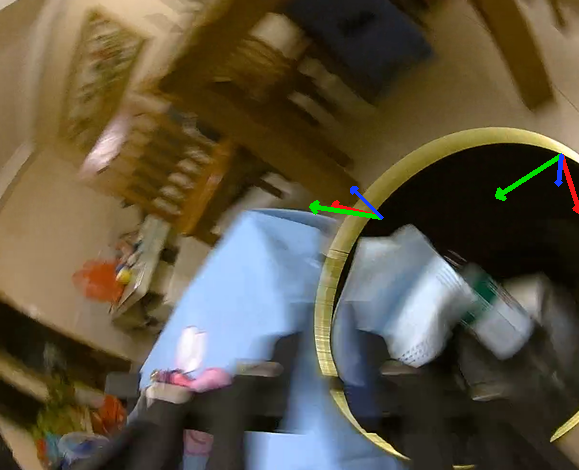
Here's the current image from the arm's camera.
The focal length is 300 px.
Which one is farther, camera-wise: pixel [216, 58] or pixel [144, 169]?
Of pixel [216, 58] and pixel [144, 169], the one with the larger depth is pixel [144, 169].

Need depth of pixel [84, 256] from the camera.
The distance between the camera and pixel [84, 256] comes out to 9.8 feet.

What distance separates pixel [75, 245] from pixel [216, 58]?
The 3D distance between pixel [75, 245] and pixel [216, 58] comes to 11.3 feet.

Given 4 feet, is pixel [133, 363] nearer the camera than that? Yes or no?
no

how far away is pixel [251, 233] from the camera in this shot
The camera sees pixel [251, 233] at a depth of 1.3 feet.

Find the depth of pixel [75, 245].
Pixel [75, 245] sits 9.7 feet from the camera.

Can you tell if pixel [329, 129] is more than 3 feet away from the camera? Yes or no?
yes

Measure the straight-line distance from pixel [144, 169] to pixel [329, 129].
Taking depth into account, pixel [144, 169] and pixel [329, 129] are 3.0 feet apart.

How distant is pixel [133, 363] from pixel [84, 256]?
Measured in 3D, the distance from pixel [84, 256] to pixel [133, 363] is 4.6 feet.

